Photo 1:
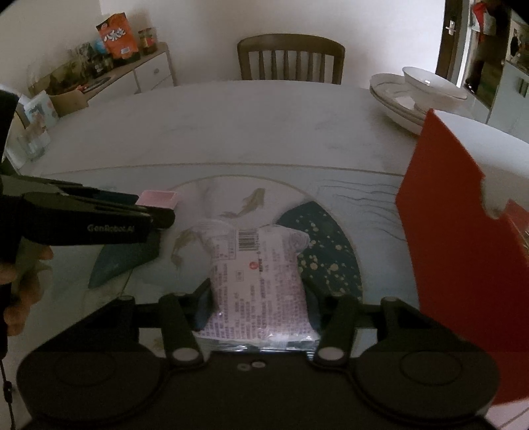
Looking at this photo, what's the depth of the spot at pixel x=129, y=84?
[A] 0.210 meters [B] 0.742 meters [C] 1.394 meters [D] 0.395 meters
B
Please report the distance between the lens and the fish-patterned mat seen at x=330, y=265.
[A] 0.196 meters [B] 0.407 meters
A
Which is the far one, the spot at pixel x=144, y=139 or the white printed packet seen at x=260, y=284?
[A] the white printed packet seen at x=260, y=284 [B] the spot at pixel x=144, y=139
B
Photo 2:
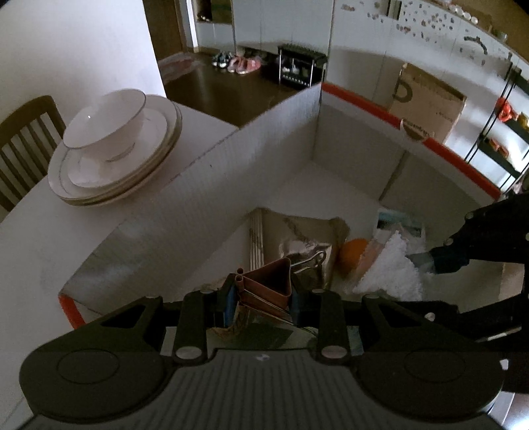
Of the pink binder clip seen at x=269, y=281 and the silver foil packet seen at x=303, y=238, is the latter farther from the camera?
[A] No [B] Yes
B
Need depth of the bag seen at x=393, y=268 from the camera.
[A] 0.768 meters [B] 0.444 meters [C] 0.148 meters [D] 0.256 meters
C
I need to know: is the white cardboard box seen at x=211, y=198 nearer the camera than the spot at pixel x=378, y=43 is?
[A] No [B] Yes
B
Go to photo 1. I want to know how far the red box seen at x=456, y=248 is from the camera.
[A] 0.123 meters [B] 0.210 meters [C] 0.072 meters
A
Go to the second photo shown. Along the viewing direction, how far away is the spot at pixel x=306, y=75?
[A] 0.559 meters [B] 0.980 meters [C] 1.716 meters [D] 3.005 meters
C
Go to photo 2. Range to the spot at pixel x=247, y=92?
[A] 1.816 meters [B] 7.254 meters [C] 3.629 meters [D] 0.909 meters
A
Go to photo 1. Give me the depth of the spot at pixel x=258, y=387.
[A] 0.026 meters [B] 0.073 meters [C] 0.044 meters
C
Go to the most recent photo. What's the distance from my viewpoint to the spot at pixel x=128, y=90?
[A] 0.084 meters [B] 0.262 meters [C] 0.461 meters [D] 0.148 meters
B
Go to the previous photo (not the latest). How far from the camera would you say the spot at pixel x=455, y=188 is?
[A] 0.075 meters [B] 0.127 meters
B
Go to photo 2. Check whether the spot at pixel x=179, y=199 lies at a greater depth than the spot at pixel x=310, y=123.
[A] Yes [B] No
B
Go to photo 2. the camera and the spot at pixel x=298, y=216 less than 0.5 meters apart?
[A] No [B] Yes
B
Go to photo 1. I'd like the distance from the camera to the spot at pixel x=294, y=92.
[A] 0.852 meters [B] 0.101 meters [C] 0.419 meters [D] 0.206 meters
C
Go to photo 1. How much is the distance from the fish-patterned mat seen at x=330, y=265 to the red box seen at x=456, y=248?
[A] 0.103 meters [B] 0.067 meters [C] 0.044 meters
A
